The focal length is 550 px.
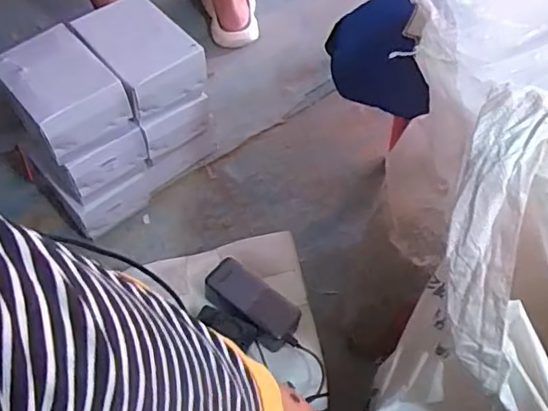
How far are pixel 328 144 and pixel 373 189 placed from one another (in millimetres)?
146

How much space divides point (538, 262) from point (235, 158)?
621 mm

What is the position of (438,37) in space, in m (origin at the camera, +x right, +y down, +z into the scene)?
(0.136, -0.139, 0.456)

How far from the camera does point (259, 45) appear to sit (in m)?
1.270

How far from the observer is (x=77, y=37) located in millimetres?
857

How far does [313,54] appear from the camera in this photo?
125.9 cm

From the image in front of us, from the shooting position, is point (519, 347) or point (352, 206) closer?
point (519, 347)

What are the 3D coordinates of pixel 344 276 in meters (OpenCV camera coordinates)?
(0.126, 0.127, 0.987)

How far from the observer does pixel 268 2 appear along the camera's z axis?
1.412m

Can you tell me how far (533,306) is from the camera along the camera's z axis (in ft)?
2.284

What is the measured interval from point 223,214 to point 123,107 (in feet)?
0.986

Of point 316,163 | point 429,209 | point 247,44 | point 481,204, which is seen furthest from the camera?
point 247,44

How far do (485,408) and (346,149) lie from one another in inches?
25.16

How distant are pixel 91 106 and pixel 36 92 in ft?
0.261

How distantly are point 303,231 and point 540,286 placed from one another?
17.87 inches

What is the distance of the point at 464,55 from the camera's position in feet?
1.564

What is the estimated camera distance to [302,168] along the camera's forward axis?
110.1cm

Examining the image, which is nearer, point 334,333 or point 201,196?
point 334,333

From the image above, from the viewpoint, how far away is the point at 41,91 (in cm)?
78.7

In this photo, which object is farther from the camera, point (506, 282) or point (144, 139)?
point (144, 139)

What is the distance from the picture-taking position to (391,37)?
2.995 ft

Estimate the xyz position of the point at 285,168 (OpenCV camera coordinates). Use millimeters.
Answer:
(23, -75, 1104)

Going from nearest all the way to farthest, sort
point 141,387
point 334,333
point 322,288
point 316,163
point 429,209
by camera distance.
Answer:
point 141,387 < point 429,209 < point 334,333 < point 322,288 < point 316,163
